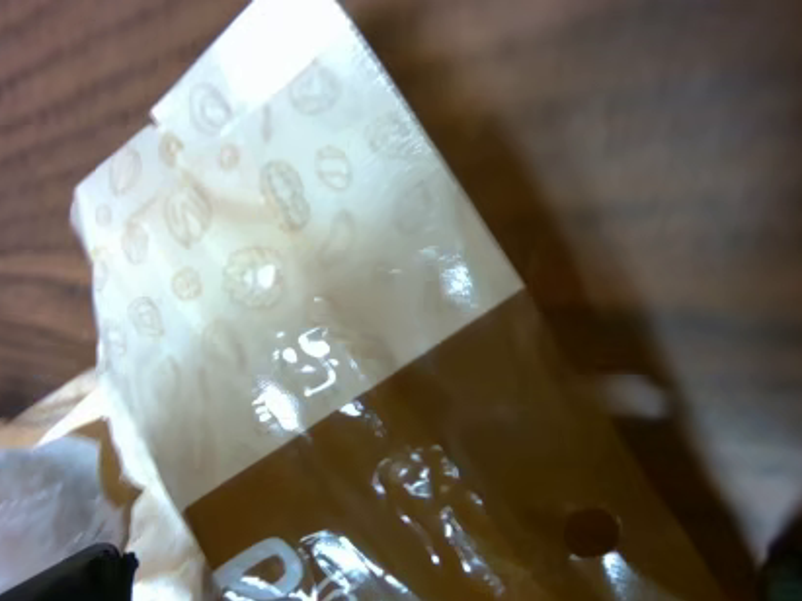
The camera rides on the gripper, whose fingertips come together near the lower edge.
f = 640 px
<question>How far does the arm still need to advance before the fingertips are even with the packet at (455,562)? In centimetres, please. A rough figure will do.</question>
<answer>~1 cm.</answer>
